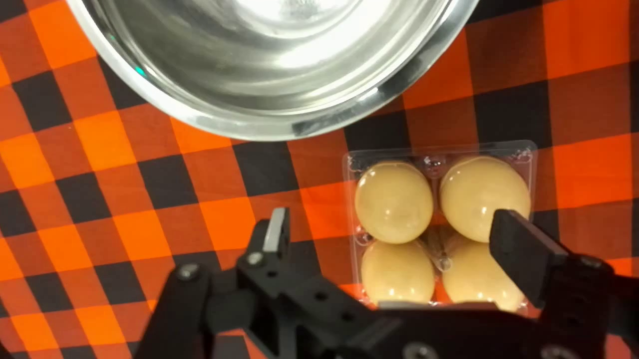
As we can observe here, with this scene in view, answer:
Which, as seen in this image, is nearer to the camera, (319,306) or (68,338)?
(319,306)

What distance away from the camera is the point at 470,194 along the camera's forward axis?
0.19m

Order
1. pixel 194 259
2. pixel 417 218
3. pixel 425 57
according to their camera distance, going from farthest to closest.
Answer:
pixel 194 259
pixel 417 218
pixel 425 57

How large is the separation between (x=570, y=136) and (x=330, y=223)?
0.16m

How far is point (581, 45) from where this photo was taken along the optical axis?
0.666ft

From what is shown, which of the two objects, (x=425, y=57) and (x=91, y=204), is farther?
(x=91, y=204)

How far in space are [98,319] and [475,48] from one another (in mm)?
385

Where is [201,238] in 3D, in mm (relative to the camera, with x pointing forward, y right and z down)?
(292, -94, 47)

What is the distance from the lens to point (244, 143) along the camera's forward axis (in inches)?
10.22

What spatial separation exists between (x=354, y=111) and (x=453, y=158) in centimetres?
10.0

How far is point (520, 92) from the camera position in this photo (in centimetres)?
21.5

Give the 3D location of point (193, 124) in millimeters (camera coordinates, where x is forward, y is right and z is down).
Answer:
(183, -63, -28)

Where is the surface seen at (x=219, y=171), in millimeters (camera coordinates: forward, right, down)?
(270, -74, -6)

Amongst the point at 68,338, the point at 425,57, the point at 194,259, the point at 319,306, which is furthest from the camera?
the point at 68,338

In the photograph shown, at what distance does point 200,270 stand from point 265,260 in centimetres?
1.9

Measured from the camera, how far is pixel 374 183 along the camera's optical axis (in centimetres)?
20.2

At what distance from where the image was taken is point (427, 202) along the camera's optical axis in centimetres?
19.6

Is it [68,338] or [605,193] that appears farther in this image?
[68,338]

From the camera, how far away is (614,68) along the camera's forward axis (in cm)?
20.3

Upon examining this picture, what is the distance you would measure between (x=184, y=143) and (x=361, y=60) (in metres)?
0.15

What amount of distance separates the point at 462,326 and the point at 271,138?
11.6 centimetres

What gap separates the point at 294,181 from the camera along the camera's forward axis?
261mm

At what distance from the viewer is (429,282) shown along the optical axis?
0.21m
